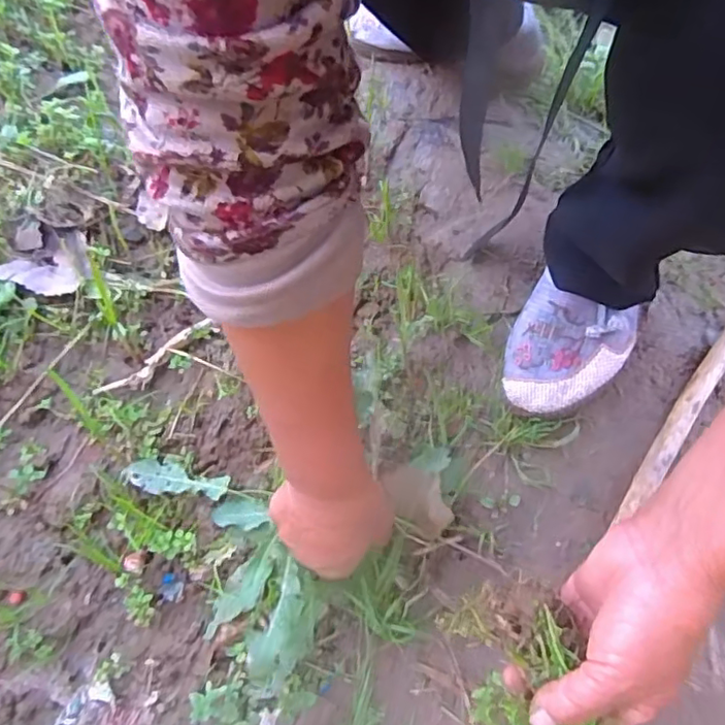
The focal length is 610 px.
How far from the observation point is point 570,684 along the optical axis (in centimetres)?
29.4

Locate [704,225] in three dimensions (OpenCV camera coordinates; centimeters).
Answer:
(18.5, -7.4, 32.7)

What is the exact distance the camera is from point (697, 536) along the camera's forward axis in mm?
274

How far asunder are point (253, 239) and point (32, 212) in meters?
0.505

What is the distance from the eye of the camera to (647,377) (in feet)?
1.641

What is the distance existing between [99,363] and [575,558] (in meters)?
0.468

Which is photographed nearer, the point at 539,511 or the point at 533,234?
the point at 539,511

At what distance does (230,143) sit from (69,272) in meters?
0.476

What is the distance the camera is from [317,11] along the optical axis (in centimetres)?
21.7

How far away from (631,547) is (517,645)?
0.080 m

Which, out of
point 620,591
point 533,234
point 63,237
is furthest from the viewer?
point 63,237

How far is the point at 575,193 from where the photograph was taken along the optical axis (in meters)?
0.467

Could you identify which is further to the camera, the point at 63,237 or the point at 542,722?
the point at 63,237

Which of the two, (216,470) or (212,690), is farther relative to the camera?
(216,470)

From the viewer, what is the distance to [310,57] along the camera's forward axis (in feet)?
0.763

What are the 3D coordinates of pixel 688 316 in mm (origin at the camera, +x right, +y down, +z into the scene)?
(289, -41, 534)

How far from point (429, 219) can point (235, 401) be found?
26.9 cm

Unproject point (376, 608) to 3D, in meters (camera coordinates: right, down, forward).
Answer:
(0.011, 0.177, 0.431)

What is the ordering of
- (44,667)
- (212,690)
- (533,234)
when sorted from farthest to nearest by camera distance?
1. (533,234)
2. (44,667)
3. (212,690)

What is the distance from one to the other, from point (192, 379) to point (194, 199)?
36.3cm

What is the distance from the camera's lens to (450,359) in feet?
1.810

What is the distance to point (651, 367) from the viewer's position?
504mm

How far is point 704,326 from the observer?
20.74 inches
